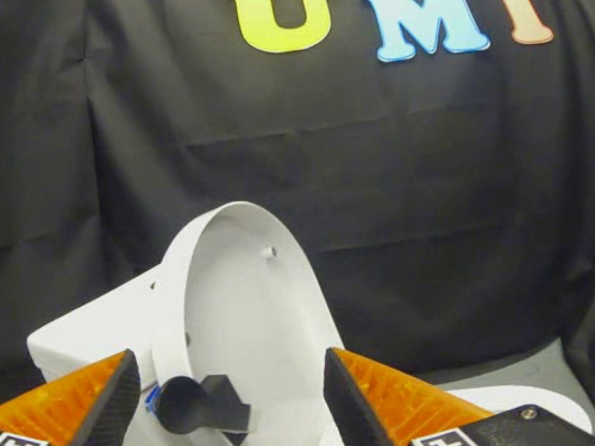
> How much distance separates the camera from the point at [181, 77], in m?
1.055m
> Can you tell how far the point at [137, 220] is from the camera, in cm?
105.0cm
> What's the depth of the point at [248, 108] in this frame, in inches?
42.0in
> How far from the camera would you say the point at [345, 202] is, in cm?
107.6cm
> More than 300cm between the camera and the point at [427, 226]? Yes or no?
no
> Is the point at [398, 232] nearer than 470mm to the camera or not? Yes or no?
no
